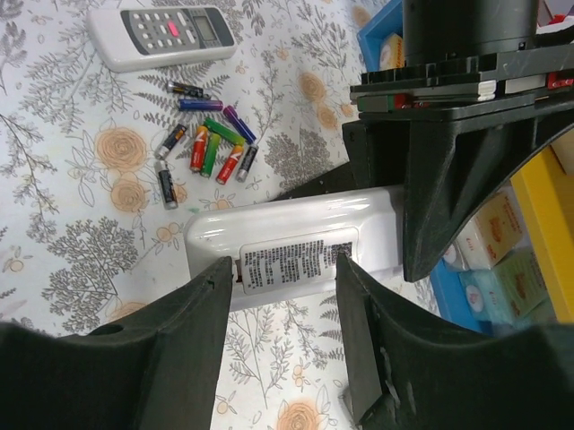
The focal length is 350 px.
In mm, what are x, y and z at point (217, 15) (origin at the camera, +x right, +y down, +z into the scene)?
(-72, -209, 359)

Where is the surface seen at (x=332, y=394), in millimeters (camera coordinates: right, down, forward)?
(44, 172, 343)

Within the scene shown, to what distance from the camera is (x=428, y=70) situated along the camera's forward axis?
14.4 cm

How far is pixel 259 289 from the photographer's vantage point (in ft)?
0.499

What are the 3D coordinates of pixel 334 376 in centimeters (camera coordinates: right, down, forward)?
(4.6, 15.7, 34.9)

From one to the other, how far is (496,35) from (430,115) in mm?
46

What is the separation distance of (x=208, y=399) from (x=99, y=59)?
1.014ft

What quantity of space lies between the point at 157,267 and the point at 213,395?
195 mm

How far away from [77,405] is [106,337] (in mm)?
20

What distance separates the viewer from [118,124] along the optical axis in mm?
299

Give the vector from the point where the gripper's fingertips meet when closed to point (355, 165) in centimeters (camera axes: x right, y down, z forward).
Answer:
(3.9, -4.9, 4.5)

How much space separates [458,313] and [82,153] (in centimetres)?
45.5

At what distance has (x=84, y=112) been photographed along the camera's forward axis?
0.939 ft

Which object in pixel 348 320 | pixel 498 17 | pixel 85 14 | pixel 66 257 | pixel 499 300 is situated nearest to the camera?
pixel 348 320

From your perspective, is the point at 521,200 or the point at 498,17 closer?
the point at 498,17

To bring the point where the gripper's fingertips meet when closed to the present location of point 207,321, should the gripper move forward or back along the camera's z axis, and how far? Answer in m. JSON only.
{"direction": "back", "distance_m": 0.048}

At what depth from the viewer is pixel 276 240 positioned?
5.92 inches

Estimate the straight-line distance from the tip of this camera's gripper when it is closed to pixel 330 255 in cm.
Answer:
2.4

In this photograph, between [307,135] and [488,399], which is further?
[307,135]

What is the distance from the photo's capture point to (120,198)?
0.936ft

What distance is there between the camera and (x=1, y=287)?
23.4 cm

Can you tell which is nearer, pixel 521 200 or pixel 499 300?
pixel 521 200

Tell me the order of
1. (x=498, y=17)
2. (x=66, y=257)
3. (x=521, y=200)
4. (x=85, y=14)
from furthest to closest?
1. (x=521, y=200)
2. (x=85, y=14)
3. (x=66, y=257)
4. (x=498, y=17)

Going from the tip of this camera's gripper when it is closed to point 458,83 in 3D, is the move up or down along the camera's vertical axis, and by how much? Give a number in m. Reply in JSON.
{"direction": "up", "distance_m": 0.070}

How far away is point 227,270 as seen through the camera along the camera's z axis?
5.28 inches

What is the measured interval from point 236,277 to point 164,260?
0.166m

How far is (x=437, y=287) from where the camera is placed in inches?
17.66
